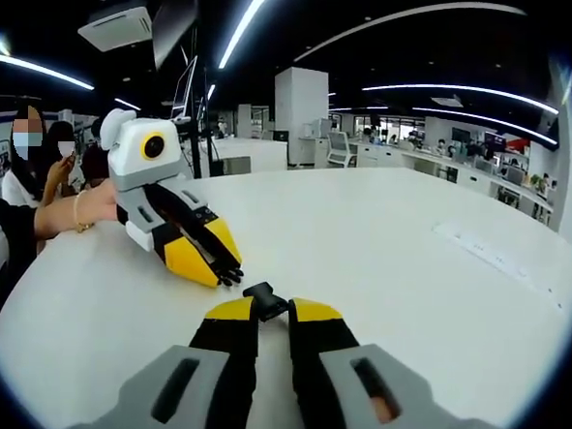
- Does point (375, 113) appear deeper in the image than point (344, 160)?
- Yep.
- Compare the depth of point (428, 328) and point (231, 183); which is closer to the camera?
- Point (428, 328).
- closer to camera: point (244, 62) or point (283, 321)?
- Point (283, 321).
- Point (218, 65) is how far from point (231, 183)? I need it in m.
- Around 4.96 m.
- In this picture, how far from the camera is point (218, 65)? I need it in m.
- Around 3.72 m.
- Can you estimate how far point (344, 160) is from point (244, 62)? I need it in m.
- Around 3.43 m.
